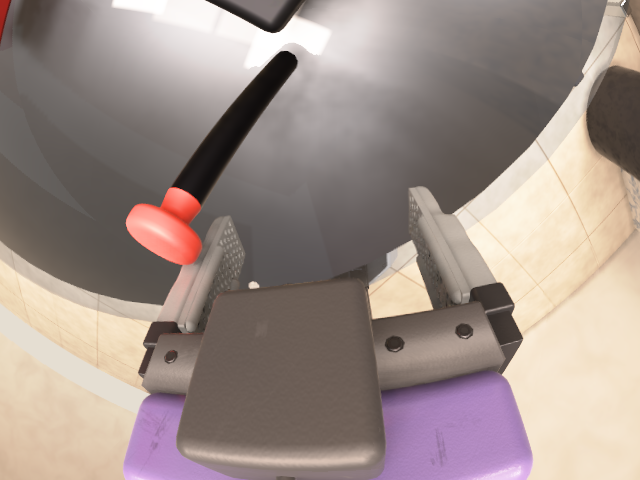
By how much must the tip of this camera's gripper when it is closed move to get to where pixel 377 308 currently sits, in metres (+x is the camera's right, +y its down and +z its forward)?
(0.313, 0.382, 1.399)

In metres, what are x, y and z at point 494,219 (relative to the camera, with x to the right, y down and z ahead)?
(0.816, -0.096, 1.211)

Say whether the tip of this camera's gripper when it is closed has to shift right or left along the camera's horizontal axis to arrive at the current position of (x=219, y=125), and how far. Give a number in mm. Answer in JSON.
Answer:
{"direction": "left", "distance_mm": 51}

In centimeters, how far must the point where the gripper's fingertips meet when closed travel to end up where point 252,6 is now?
16.8

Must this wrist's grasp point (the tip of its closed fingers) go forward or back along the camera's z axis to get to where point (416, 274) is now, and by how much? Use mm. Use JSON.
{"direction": "forward", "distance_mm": 1250}

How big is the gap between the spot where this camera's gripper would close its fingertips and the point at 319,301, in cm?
10.8

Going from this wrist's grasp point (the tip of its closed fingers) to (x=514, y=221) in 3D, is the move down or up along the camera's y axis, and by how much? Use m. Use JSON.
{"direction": "up", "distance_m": 0.080}

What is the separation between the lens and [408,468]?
4.1cm

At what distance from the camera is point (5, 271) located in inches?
58.44

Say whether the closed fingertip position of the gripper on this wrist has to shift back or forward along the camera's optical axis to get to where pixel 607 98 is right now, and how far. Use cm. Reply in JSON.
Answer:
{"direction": "forward", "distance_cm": 54.1}

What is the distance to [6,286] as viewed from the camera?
5.266 feet

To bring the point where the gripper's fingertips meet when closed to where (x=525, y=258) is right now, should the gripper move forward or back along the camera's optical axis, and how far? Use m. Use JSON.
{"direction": "forward", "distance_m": 1.199}

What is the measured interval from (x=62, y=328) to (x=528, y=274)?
12.004 ft

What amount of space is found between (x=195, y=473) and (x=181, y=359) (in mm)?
33

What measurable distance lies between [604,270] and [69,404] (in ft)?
19.148

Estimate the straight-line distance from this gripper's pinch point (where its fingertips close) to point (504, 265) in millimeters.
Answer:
1590

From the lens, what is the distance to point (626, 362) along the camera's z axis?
97.4 cm

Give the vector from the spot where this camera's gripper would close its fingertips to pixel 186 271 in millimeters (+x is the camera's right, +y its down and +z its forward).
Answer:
(-59, 23, -39)

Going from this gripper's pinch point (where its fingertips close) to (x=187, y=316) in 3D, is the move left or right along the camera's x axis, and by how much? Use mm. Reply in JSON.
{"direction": "left", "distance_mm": 49}

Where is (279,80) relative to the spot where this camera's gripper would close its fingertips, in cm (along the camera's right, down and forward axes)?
(-2.6, -9.0, 0.7)
